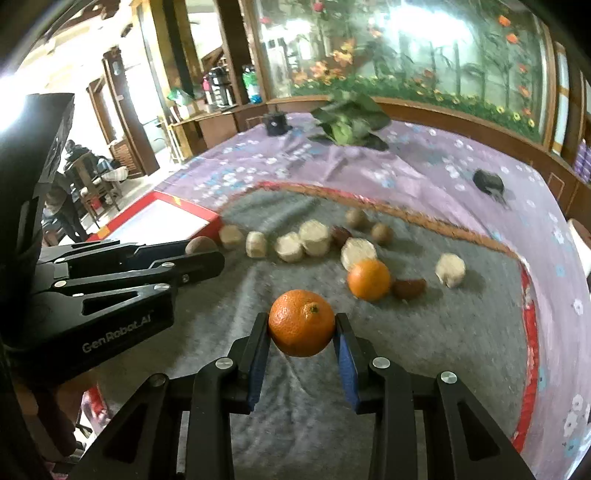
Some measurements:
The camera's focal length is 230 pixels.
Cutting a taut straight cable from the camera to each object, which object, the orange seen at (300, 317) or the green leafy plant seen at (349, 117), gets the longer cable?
the green leafy plant

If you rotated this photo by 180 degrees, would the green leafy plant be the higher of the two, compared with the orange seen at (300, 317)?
no

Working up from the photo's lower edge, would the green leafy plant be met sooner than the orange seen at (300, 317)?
no

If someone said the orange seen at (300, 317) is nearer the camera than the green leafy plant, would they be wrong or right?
right

